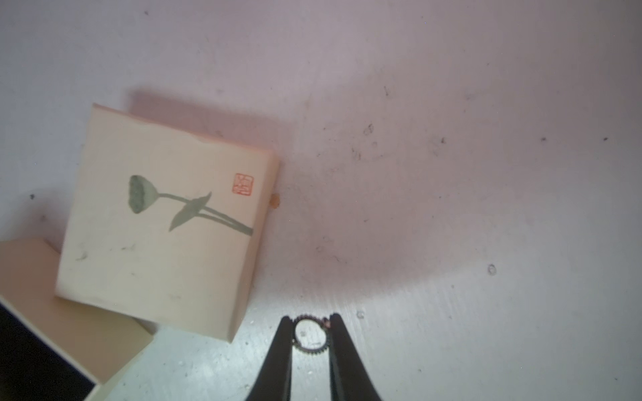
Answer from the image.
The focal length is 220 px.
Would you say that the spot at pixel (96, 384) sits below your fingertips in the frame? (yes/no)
Yes
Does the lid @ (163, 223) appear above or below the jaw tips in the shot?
Above
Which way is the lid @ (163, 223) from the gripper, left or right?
Left!
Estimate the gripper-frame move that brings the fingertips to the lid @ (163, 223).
Left 71 mm, up 32 mm and forward 27 mm
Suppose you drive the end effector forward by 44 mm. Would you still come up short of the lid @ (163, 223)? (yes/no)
No
